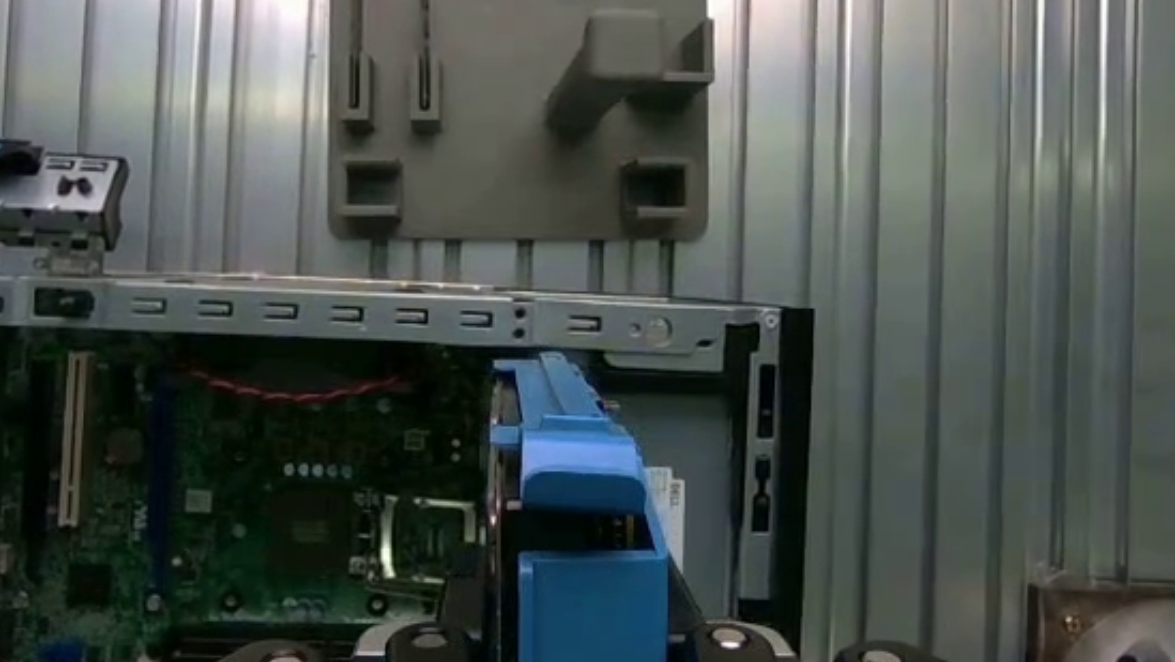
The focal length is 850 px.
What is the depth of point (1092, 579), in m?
0.48
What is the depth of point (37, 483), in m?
0.42
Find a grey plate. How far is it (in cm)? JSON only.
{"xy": [514, 46], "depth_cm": 46.2}
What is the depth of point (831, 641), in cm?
47.5
